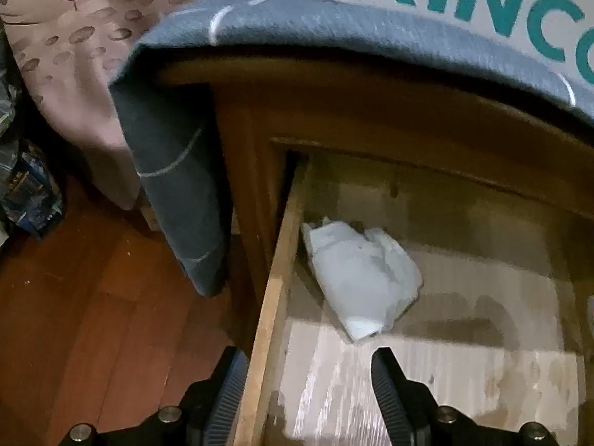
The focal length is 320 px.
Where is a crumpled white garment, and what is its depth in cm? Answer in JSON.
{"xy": [364, 274], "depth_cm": 24.6}
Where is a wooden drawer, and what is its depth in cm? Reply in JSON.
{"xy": [269, 294], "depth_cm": 20.3}
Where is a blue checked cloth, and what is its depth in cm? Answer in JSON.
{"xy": [190, 202], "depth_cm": 20.7}
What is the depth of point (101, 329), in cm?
50.3
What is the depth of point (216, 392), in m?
0.09
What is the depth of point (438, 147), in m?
0.16
